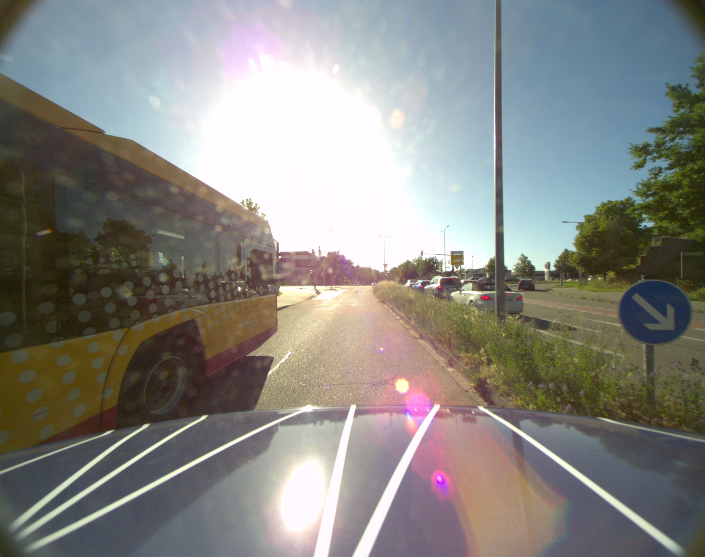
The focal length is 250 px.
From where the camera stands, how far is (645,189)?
14.0 meters

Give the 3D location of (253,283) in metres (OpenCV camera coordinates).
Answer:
(-1.94, 0.05, 4.79)

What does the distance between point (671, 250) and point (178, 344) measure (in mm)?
42071

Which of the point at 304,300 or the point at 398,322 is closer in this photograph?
the point at 398,322

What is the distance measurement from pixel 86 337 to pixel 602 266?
1447 inches

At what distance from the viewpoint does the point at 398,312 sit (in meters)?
10.7

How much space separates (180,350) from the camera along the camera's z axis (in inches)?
121

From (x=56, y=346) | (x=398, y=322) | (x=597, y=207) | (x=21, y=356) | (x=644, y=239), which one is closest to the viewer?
(x=21, y=356)

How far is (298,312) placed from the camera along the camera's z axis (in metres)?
13.3

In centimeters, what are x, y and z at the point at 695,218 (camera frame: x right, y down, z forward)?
(1627, -300, 1179)

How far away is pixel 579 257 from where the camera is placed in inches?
1045

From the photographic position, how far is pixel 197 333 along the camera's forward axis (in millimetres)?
3187

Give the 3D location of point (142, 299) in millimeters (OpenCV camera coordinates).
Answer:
(-2167, 183, 2534)

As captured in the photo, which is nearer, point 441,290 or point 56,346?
point 56,346

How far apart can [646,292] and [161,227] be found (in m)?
32.6

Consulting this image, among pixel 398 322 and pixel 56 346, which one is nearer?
pixel 56 346

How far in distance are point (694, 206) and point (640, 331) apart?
17940 mm

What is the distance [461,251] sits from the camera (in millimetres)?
39440

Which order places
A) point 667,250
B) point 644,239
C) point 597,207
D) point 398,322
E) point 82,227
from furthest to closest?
point 597,207 > point 644,239 > point 667,250 > point 398,322 > point 82,227

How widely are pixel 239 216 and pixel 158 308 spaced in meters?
2.34

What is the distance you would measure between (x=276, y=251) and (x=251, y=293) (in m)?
21.0

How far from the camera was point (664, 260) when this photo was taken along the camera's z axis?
81.7 ft

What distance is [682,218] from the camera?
12.4 metres
